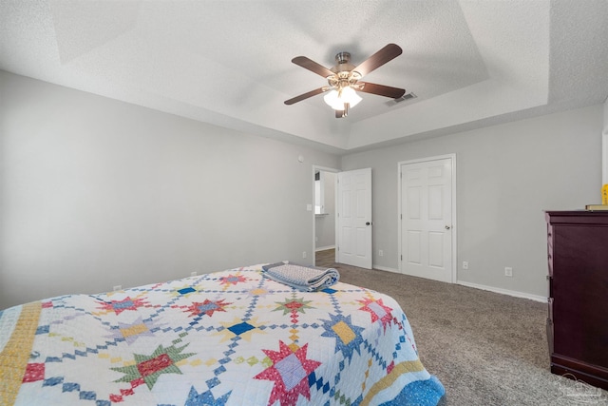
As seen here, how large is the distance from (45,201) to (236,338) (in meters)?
2.51

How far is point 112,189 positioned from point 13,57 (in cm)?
125

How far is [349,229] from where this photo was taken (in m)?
5.21

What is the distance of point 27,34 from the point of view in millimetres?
1816

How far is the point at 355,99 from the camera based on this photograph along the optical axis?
2.33 m

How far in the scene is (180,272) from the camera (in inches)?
124

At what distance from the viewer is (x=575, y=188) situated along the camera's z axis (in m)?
2.99

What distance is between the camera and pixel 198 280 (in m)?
1.89

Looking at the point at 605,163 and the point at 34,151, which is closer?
the point at 34,151

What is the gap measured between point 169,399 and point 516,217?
4207 mm

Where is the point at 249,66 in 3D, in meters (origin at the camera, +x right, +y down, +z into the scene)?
(-0.59, -1.48, 2.71)

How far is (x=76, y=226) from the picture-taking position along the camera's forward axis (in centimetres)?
247

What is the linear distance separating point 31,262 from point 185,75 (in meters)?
2.26

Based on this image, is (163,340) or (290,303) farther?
(290,303)

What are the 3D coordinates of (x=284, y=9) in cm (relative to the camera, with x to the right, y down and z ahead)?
(-15, -151, 196)

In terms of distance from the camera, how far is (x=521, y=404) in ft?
4.97

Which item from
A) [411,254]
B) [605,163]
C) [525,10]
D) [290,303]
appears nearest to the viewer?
[290,303]

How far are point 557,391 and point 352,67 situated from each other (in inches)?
110

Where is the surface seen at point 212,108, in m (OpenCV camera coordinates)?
(-1.09, -1.12, 2.98)

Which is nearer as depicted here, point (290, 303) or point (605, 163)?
point (290, 303)

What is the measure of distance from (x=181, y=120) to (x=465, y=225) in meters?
4.27

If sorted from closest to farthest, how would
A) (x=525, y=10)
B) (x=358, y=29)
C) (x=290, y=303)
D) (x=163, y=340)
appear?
(x=163, y=340) < (x=290, y=303) < (x=525, y=10) < (x=358, y=29)

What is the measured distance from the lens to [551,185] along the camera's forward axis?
313 centimetres
